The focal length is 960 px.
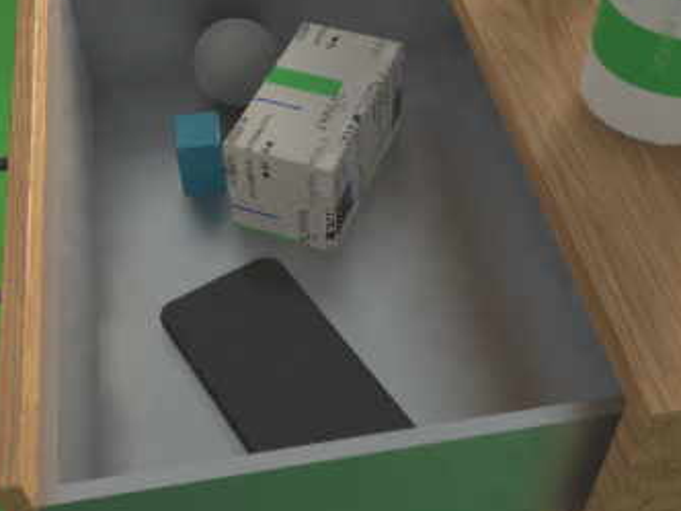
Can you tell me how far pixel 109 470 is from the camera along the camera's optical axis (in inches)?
18.73

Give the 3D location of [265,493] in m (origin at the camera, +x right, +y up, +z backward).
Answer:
(-0.031, -0.097, -0.389)

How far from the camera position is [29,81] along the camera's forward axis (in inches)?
19.78

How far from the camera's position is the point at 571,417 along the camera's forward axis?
0.390 metres

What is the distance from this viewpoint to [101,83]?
67.5 cm

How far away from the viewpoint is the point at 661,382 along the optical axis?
354 mm

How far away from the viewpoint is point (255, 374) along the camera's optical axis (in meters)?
0.503

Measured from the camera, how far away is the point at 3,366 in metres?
0.383

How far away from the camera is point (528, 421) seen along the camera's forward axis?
15.30 inches

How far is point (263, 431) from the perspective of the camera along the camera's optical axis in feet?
1.576
